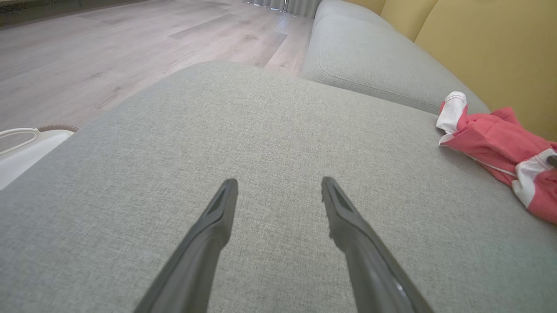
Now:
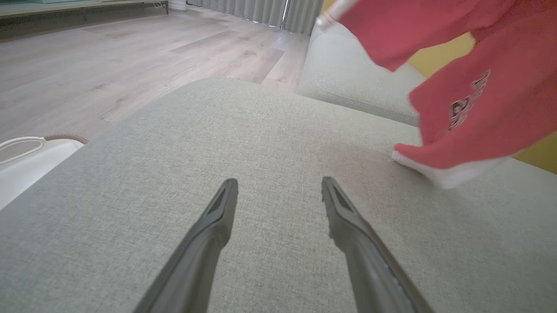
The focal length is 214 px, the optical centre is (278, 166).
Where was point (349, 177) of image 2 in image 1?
[362, 169]
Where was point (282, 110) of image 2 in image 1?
[286, 95]
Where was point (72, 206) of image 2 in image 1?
[51, 206]
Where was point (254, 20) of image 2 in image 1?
[255, 3]
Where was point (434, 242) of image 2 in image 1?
[458, 243]
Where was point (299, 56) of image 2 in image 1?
[302, 40]
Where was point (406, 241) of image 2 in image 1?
[427, 242]
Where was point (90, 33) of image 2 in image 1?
[86, 20]
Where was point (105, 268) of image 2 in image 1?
[86, 278]
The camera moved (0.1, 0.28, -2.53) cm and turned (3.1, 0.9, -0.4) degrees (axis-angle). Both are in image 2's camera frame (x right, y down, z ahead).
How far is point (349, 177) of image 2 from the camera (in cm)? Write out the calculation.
Same point in image 1: (362, 169)
Lens distortion: small
Without the rotation = (362, 169) rotated by (-3.1, -0.9, 0.4) degrees = (358, 181)
Shift in x = 358 - 349 = 9 px, too small to triangulate
Depth by eye: about 24.3 cm
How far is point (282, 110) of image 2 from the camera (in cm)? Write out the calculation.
Same point in image 1: (286, 95)
Lens distortion: small
Without the rotation = (286, 95) rotated by (-3.1, -0.9, 0.4) degrees = (283, 108)
Shift in y = 108 - 110 = -2 px, too small to triangulate
Depth by eye: about 34.5 cm
